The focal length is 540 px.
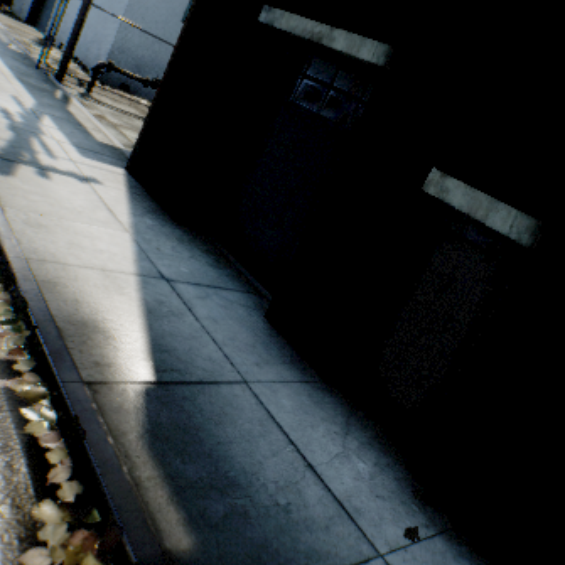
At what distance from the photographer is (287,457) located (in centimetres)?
411

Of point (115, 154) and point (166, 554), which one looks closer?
point (166, 554)

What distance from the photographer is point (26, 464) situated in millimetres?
3491

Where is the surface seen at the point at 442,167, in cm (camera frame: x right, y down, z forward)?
(147, -105, 470)

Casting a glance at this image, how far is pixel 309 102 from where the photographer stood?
7.10m

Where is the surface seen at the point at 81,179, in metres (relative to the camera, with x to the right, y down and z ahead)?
(-2.73, -1.48, 8.26)

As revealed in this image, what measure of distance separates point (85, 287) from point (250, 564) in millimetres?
3094

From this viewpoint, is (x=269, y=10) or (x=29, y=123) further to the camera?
(x=29, y=123)

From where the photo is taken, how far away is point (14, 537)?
3045 millimetres

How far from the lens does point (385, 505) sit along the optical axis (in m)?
4.02

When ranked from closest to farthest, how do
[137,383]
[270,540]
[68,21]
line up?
[270,540] → [137,383] → [68,21]

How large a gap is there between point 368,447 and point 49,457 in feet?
7.87

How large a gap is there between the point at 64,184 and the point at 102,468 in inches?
208

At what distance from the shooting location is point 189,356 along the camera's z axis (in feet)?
16.1

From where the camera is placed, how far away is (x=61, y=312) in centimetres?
476

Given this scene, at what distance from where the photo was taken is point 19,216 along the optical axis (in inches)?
243

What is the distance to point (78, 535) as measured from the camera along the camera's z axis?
3135 mm

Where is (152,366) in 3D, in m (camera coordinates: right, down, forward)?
(-0.96, 0.65, 4.54)

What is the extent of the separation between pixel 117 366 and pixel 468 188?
3131 millimetres

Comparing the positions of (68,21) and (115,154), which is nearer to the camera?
(115,154)

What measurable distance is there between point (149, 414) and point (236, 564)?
1.28 metres

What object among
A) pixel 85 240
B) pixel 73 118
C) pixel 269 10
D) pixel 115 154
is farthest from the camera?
pixel 73 118

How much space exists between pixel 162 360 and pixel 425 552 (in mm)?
2503
